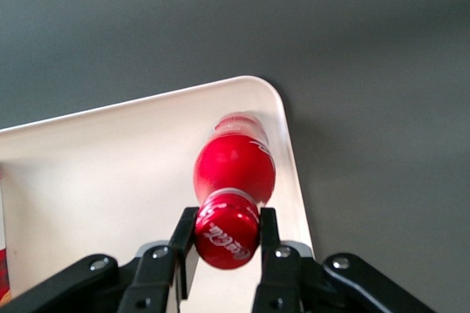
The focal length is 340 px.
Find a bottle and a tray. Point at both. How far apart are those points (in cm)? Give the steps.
Bottle: at (234, 167), depth ≈ 17.0 cm
Tray: at (98, 180), depth ≈ 33.9 cm
Offset across the image ≈ 15.0 cm
Depth offset = 33.9 − 17.0 = 16.9 cm
Distance = √(offset across the image² + depth offset²) = √(15.0² + 16.9²) = 22.6 cm
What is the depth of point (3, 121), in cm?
34.7
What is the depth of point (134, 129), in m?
0.334
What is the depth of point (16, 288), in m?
0.348
